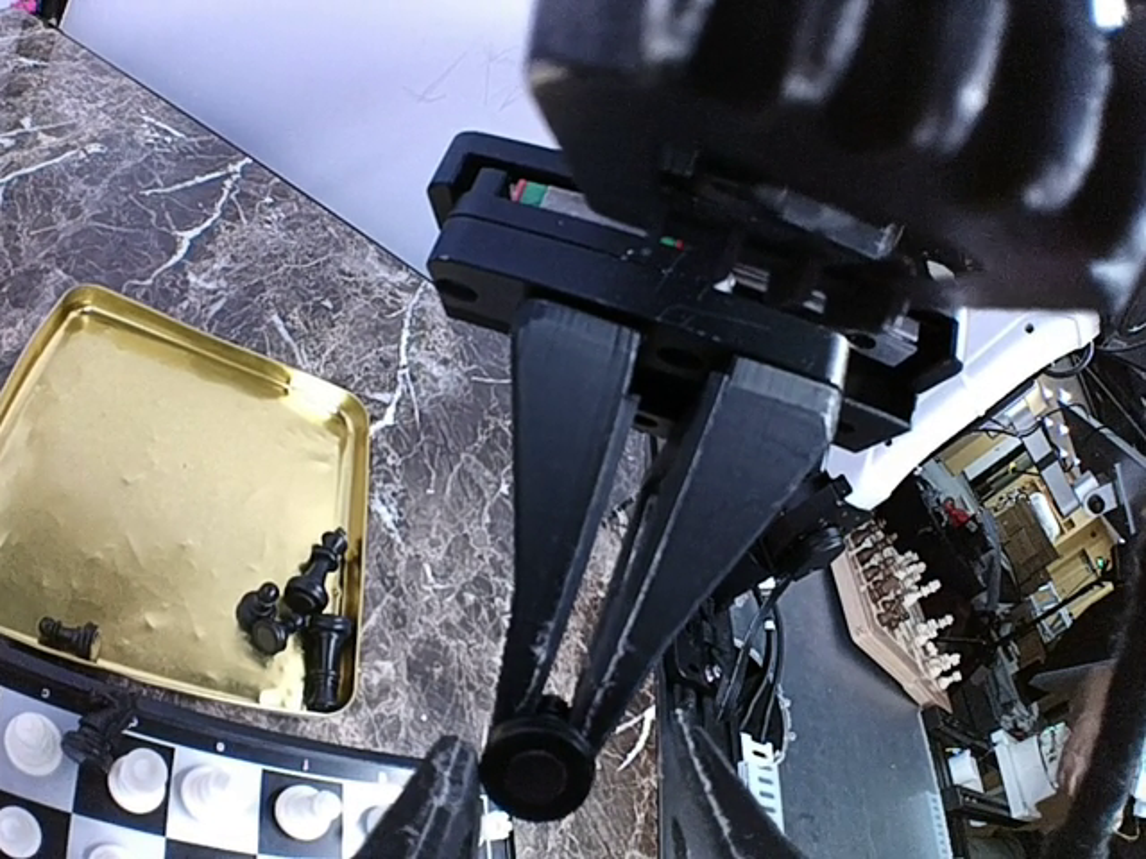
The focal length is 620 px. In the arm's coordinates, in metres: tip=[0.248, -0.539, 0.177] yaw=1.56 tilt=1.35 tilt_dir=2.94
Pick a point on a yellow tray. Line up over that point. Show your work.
Yellow tray: pixel (176, 466)
Spot straight below the gripper: (572, 757)
Error right in the image ≈ -0.092 m
Error up in the image ≈ 0.135 m
Image right, in the arm's axes = (cos(yaw), sin(yaw)) = (cos(1.56), sin(1.56)) = (0.011, 1.000)
Image up, in the arm's axes = (-sin(yaw), cos(yaw)) = (-1.000, 0.011)
Move = error right × image right + error up × image up = -0.092 × (0.011, 1.000) + 0.135 × (-1.000, 0.011) = (-0.136, -0.091) m
New position = tip + move = (0.248, -0.539) + (-0.136, -0.091) = (0.112, -0.630) m
Distance to move = √((-0.136)² + (-0.091)²) = 0.164 m
Lined up to begin with (within 0.02 m)? 0.164 ≥ 0.02, so no
